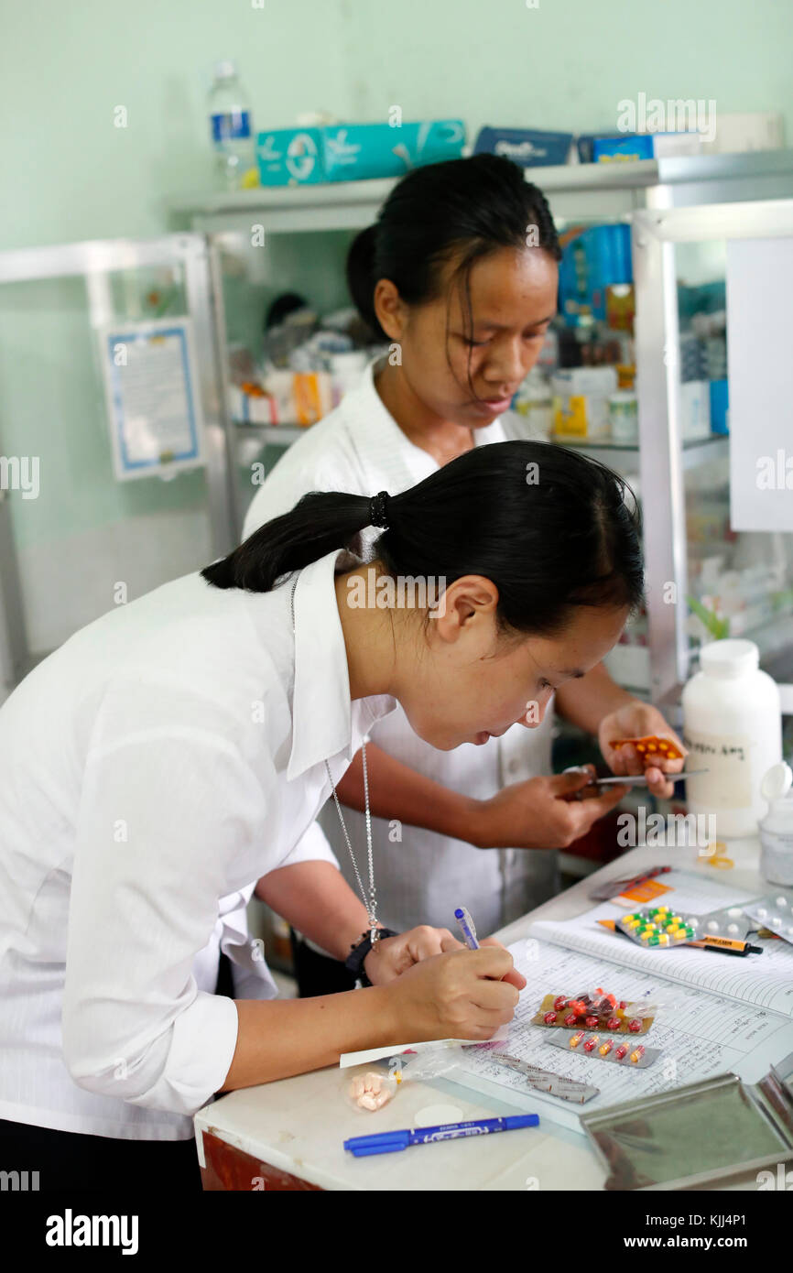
How much distance separates the camera from the blue ballpoint pen located at (433, 1135)? (in m)
=> It's about 1.39 m away.
Compute the depth of the silver necklace located at (344, 825) in camera coordinates. (in m)
=> That's 1.70 m.
Depth check: is the white plastic bottle with label located at (731, 734) in front of the spot at pixel (80, 503) from the camera's point of view?
=> Yes.
Answer this for the image: the spot at pixel (635, 41) closer to the camera than the spot at pixel (424, 539)?
=> No.
Estimate how far from the lens the spot at pixel (695, 225) is. (in m)
=> The spot at pixel (695, 225) sits about 1.87 m away.
How far are the white plastic bottle with label located at (731, 734) and the silver necklace located at (344, 825) from each other? (in m)
=> Just about 0.40 m.
What's the 3D distance the blue ballpoint pen located at (433, 1135) to the spot at pixel (80, 503)? (in m)
=> It comes to 1.30 m.
